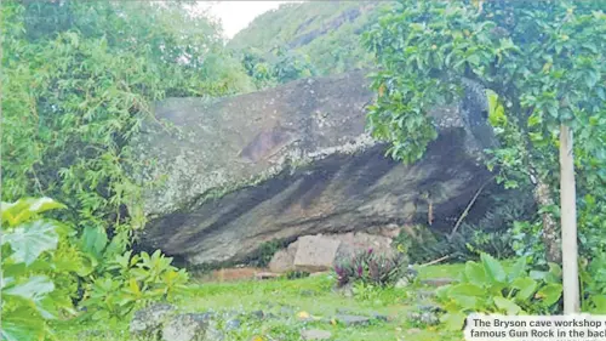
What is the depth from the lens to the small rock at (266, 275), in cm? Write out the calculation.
Edges: (255, 276), (280, 274)
Real size across the line of sight ≈ 32.9 cm
Size in the image = √((280 - 255)² + (276 - 274)²) = 25 px
Focal length ≈ 680 px
Distance = focal length × real size / size in the image = 680 × 32.9 / 25 = 894.9 cm
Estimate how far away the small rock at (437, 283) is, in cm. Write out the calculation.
Edges: (420, 283), (454, 280)
Real size across the line of sight ≈ 37.2 cm
Size in the image = √((454 - 420)² + (283 - 280)²) = 34 px
Distance = focal length × real size / size in the image = 680 × 37.2 / 34 = 744.0 cm
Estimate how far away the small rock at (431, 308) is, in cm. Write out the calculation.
Edges: (417, 307), (442, 309)
Real size across the line of sight ≈ 21.2 cm
Size in the image = √((442 - 417)² + (309 - 307)²) = 25 px
Distance = focal length × real size / size in the image = 680 × 21.2 / 25 = 576.6 cm
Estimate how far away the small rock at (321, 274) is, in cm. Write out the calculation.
Edges: (309, 275), (331, 272)
Real size across the line of sight ≈ 28.1 cm
Size in the image = √((331 - 309)² + (275 - 272)²) = 22 px
Distance = focal length × real size / size in the image = 680 × 28.1 / 22 = 868.5 cm
